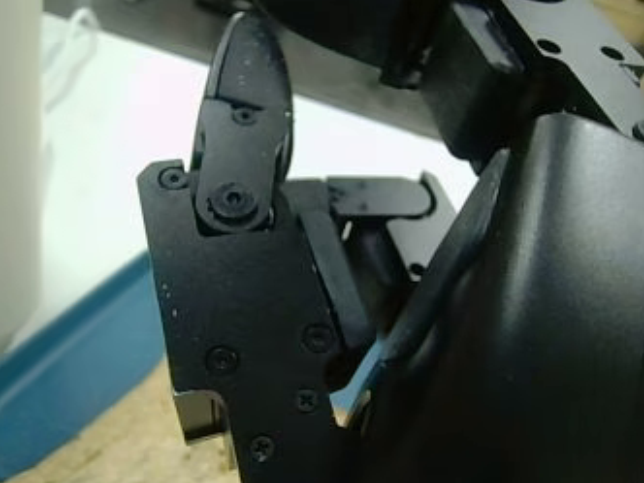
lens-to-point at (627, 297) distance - 2.4 inches
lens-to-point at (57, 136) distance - 16.6 inches
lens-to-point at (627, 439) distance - 2.1 inches
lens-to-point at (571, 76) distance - 3.6 inches
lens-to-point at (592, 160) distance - 2.8 inches
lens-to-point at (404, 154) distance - 22.3 inches
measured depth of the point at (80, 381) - 10.0 inches
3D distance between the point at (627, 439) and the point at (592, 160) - 1.4 inches
